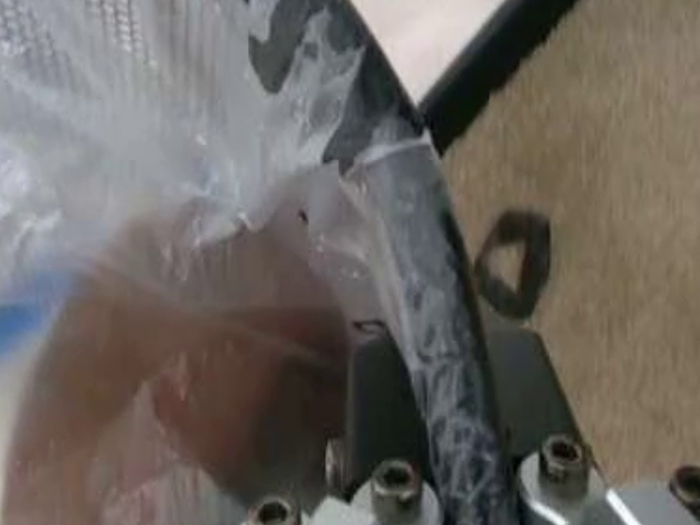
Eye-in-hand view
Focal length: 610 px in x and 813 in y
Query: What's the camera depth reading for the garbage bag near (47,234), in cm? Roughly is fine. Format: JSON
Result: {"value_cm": 18}
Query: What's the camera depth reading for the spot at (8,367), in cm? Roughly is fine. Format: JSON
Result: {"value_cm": 19}
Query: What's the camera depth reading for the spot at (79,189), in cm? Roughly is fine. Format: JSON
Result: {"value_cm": 18}
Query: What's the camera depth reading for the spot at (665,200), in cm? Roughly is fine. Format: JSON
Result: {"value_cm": 42}
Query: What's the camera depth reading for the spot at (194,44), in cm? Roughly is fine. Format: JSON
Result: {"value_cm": 13}
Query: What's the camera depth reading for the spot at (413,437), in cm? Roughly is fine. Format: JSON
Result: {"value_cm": 10}
